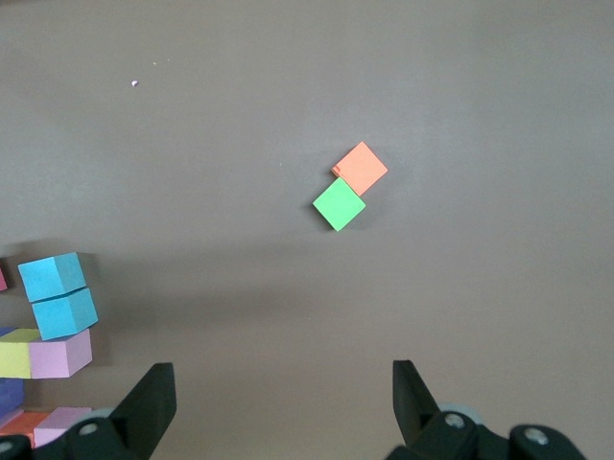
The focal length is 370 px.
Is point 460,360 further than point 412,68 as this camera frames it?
Yes

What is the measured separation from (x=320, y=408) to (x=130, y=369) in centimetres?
34.4

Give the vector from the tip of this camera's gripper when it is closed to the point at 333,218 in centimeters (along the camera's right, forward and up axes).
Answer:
(4.7, 40.2, 8.0)

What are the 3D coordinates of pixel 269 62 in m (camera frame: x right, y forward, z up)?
(-0.065, 0.601, 0.274)

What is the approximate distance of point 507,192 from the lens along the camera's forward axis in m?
0.620

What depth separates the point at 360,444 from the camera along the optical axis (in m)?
0.666

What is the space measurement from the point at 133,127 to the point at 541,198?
692mm

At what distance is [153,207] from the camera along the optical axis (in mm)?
624

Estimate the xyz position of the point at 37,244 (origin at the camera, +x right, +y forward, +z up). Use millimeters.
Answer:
(-465, 631, -23)

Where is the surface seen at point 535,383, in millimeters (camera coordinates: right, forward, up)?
(402, 653, -271)

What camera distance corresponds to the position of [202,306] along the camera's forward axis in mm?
641

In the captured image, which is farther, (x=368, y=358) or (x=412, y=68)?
(x=368, y=358)

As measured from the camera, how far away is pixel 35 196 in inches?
24.50

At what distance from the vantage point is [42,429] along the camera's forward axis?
0.613 meters

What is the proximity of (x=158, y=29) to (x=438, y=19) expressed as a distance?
453 millimetres

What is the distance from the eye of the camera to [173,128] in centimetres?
61.1

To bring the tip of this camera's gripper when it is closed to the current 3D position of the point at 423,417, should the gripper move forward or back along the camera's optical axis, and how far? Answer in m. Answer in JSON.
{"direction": "back", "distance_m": 0.050}

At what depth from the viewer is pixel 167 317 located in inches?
25.32

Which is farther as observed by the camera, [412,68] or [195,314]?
[195,314]

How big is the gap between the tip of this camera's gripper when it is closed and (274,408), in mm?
561

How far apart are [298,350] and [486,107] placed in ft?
1.696

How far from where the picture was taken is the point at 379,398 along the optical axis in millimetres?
657

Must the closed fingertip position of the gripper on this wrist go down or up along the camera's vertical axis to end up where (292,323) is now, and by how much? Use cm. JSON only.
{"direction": "down", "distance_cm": 10.0}

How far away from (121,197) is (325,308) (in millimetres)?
394

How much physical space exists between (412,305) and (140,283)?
469 millimetres
